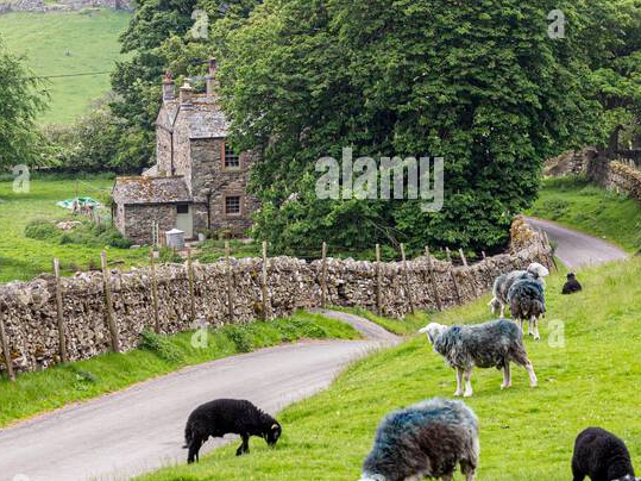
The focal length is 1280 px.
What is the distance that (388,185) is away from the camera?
6000 cm

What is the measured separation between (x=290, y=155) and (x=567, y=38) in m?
17.1

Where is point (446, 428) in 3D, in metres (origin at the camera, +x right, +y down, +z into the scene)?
(1.73, 2.57, 17.51)

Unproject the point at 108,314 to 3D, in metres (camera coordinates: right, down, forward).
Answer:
(-6.72, 2.36, 41.11)

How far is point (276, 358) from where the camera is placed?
1716 inches

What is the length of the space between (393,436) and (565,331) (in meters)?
19.1

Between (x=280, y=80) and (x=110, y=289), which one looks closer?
(x=110, y=289)

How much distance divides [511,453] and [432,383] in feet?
22.9

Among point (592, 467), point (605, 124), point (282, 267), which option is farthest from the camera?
point (605, 124)

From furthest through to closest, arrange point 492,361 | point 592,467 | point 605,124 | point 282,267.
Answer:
point 605,124
point 282,267
point 492,361
point 592,467

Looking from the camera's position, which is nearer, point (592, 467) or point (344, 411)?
point (592, 467)

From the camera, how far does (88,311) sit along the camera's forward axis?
132 ft

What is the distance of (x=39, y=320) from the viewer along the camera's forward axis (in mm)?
37739

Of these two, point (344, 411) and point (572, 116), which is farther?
point (572, 116)

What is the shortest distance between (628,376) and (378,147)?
1357 inches

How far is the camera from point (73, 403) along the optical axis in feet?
120

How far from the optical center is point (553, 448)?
2190 cm

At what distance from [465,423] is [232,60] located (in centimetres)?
6232

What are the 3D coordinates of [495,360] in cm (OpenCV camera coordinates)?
(363, 248, 2642)

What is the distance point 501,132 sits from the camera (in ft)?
197

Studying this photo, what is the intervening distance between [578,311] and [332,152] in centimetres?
2495

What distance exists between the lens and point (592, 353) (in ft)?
102

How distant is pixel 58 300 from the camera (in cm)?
3828
